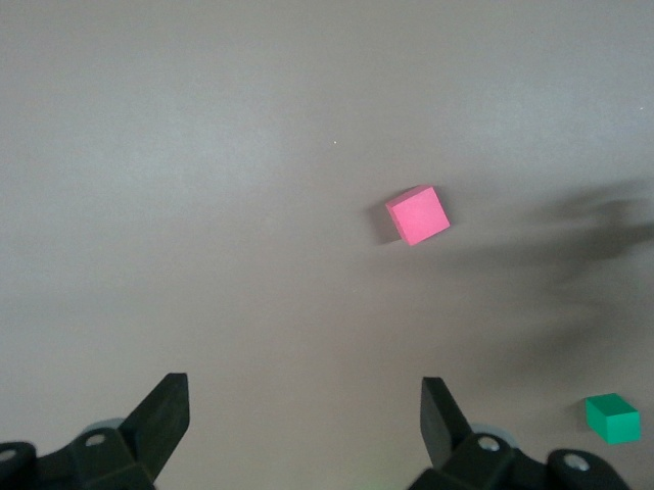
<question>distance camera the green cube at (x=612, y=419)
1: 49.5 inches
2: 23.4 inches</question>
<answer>2</answer>
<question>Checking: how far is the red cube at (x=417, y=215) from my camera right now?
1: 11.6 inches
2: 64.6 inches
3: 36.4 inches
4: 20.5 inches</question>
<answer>4</answer>
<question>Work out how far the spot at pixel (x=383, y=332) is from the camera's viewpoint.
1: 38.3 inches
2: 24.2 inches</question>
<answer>2</answer>
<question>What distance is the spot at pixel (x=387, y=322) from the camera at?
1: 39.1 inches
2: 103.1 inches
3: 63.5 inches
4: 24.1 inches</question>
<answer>4</answer>
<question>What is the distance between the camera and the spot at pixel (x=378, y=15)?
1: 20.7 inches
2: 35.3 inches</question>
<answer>1</answer>
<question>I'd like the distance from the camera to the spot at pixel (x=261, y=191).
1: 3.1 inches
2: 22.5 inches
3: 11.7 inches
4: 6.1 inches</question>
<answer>2</answer>
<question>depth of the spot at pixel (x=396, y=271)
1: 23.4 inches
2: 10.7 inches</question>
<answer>1</answer>
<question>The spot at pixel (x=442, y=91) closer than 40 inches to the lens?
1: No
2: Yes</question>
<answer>2</answer>
